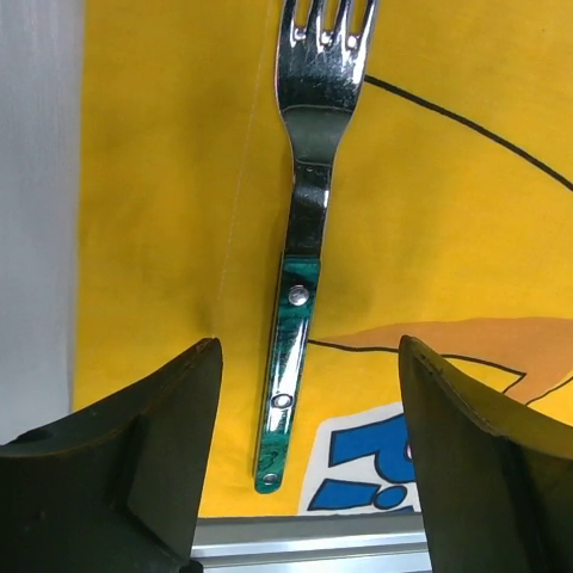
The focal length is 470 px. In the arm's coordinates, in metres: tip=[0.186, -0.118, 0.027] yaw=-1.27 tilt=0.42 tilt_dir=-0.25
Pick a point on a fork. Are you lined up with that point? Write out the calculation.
Fork: at (320, 62)
Spot straight below the gripper: (302, 333)
Error right in the image: about 0.006 m
Error up in the image: about 0.081 m
Image right, in the arm's axes = (cos(yaw), sin(yaw)) = (cos(-1.27), sin(-1.27)) = (0.296, -0.955)
Image up, in the arm's axes = (-sin(yaw), cos(yaw)) = (0.955, 0.296)
Move = error right * image right + error up * image up = 0.006 * (0.296, -0.955) + 0.081 * (0.955, 0.296) = (0.079, 0.018) m
New position = tip + move = (0.186, -0.118) + (0.079, 0.018) = (0.265, -0.100) m
Length of the move = sqrt(0.079^2 + 0.018^2) = 0.081 m
Lined up (within 0.02 m)? 0.081 >= 0.02, so no
